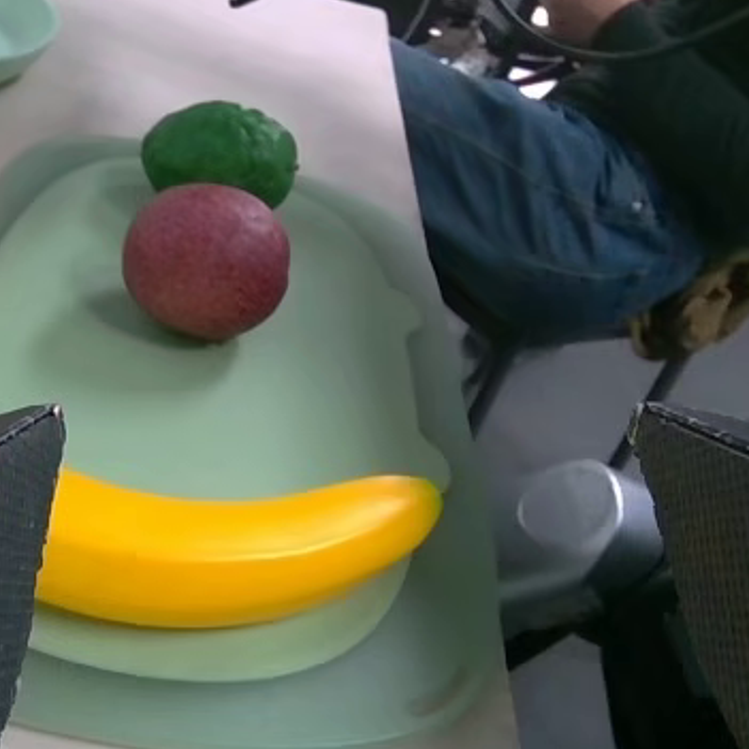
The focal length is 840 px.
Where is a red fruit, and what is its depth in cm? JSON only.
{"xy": [203, 255], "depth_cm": 29.8}
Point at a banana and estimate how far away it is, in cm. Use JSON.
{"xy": [133, 558], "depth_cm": 20.5}
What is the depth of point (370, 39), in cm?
72.4
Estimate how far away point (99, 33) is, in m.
0.541
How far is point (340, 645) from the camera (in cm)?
23.1
